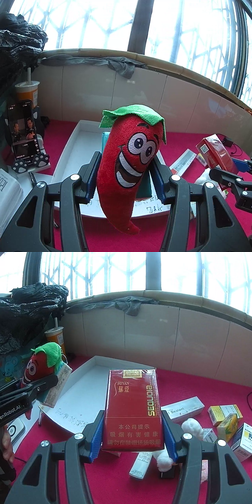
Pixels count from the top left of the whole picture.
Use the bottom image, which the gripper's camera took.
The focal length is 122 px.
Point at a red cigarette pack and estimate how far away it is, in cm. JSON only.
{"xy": [133, 405], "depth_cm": 11.0}
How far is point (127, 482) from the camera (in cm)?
17.0
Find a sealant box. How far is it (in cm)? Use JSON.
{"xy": [183, 408], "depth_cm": 28.4}
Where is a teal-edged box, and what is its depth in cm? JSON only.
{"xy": [59, 385], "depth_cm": 16.6}
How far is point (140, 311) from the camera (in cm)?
38.2
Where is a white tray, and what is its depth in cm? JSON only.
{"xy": [83, 397], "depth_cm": 34.5}
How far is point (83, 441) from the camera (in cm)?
7.4
